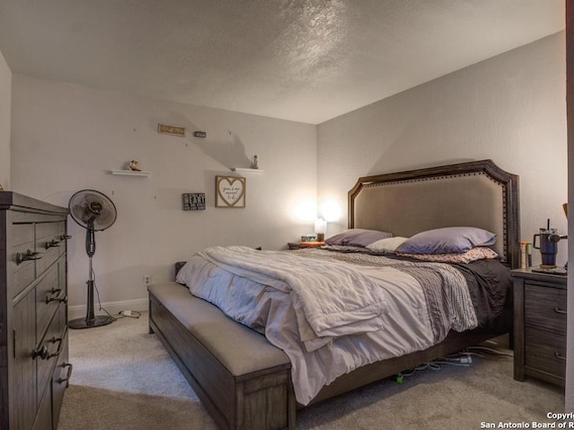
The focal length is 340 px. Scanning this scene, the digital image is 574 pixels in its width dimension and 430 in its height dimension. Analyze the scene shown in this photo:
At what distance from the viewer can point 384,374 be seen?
79.3 inches

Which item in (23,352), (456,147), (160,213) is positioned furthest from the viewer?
(160,213)

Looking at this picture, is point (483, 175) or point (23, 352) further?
point (483, 175)

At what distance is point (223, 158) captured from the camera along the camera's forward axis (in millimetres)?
4607

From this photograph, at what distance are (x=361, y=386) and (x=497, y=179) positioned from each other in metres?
2.22

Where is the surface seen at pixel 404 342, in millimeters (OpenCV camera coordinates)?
(672, 735, 1964)

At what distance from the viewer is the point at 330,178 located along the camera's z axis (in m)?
5.09

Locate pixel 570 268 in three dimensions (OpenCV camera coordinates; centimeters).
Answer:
(63, 12, 76)

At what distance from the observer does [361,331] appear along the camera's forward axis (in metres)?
1.77

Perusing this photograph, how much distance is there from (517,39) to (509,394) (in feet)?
8.92

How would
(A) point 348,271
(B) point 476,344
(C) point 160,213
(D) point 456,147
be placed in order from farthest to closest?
(C) point 160,213 > (D) point 456,147 > (B) point 476,344 > (A) point 348,271

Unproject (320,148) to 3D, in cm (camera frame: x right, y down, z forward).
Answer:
(52, -103, 530)

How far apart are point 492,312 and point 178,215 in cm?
347

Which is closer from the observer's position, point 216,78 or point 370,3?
point 370,3

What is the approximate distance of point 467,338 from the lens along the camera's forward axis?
2450mm

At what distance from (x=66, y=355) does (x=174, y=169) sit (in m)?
2.53

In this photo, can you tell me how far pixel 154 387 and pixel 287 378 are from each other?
1.09m

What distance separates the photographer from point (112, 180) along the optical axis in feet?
12.9

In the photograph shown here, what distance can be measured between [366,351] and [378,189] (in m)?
2.65

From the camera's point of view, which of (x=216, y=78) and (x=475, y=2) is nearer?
(x=475, y=2)

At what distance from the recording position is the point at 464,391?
2.10m

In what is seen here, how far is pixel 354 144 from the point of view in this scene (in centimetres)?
464

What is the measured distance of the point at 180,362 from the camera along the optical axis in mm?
2271
